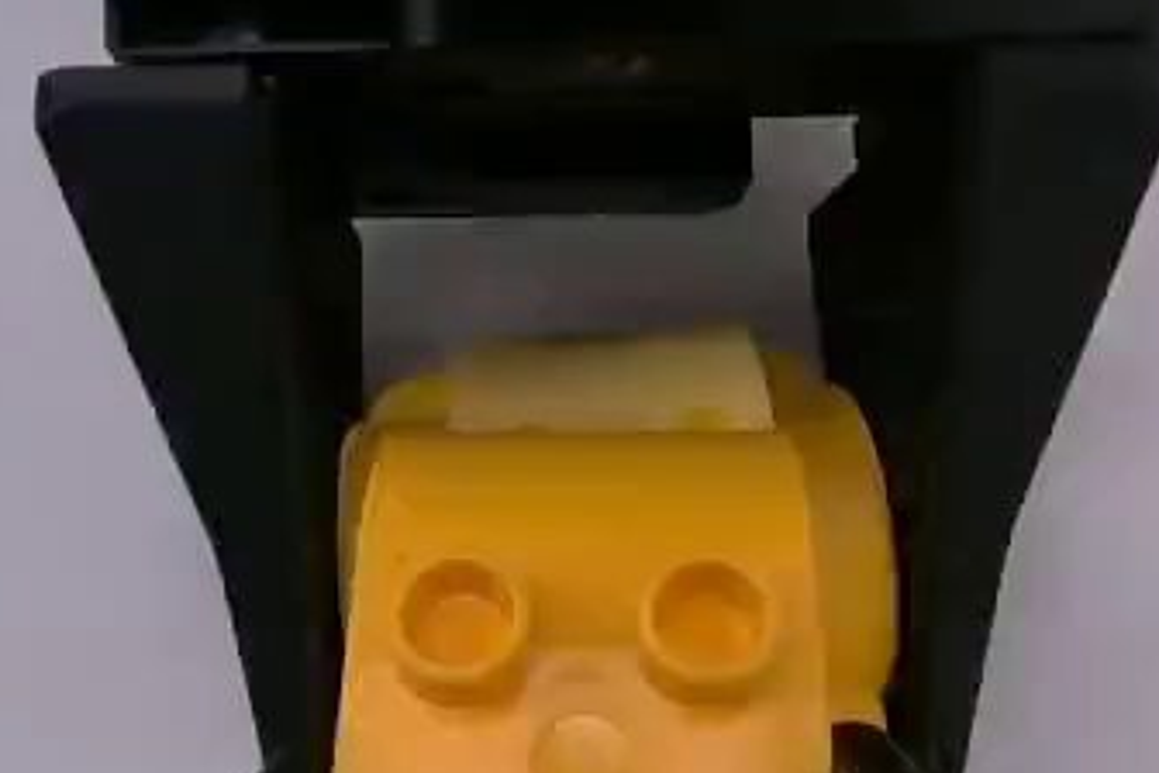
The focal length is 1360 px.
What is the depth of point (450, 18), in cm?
11.6
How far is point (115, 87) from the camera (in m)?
0.11
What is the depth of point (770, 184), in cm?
20.1
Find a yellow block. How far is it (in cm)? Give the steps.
Position in the image: (619, 546)
Edge pixels: (344, 716), (826, 752)
Apparent span = sqrt((826 - 344)^2 + (752 - 716)^2) = 483 px
Physical span ≈ 3.2 cm
Distance from the camera = focal length * physical span / apparent span = 1360 * 3.2 / 483 = 9.0 cm
